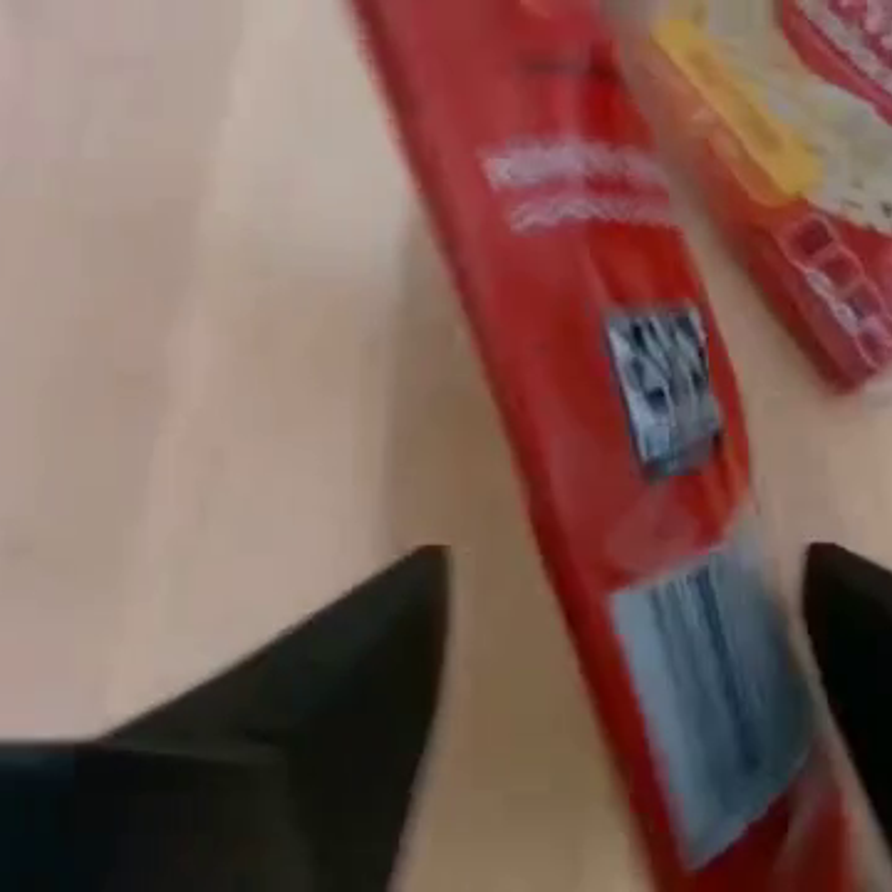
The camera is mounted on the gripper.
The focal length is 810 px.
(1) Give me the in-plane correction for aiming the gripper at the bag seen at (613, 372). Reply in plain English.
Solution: In the plane perpendicular to the gripper's axis, the tool must move to align with the bag seen at (613, 372) by 0.4cm left and 3.5cm up.
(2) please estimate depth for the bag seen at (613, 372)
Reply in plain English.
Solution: The bag seen at (613, 372) has a depth from the camera of 8.4cm.
